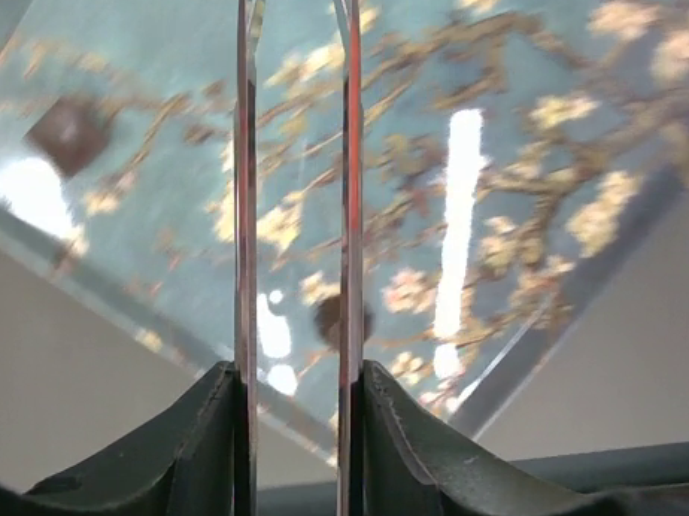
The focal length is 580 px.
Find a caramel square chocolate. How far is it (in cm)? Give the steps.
Pixel: (72, 136)
Edges: (48, 111), (94, 157)
Size in pixels = √((94 − 48)² + (157 − 111)²) = 65 px
Physical size ≈ 2.9 cm
Depth = focal length × physical size ÷ size in pixels = 580 × 2.9 ÷ 65 = 25.9 cm
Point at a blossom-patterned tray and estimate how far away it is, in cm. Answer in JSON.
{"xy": [562, 84], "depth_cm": 27.4}
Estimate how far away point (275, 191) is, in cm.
28.0
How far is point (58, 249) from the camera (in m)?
0.281
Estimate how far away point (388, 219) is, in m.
0.286
